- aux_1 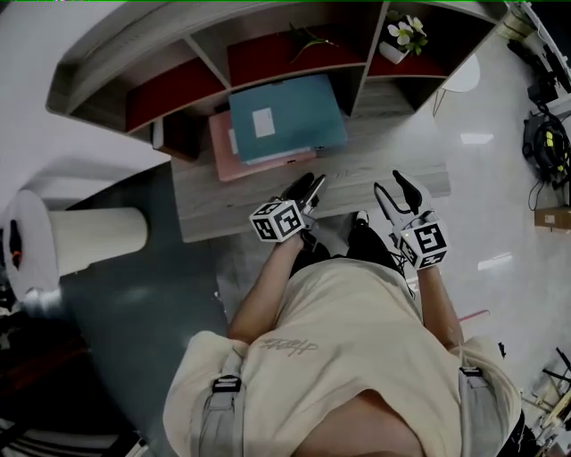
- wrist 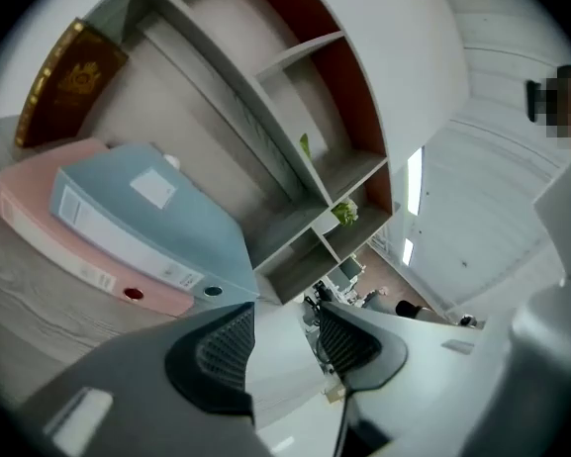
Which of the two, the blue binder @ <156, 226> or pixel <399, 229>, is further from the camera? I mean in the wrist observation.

Pixel <399, 229>

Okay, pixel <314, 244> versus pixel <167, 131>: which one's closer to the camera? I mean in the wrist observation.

Pixel <167, 131>

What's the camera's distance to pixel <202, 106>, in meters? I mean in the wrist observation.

0.245 meters

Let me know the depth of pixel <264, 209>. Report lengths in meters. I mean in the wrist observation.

0.441 meters

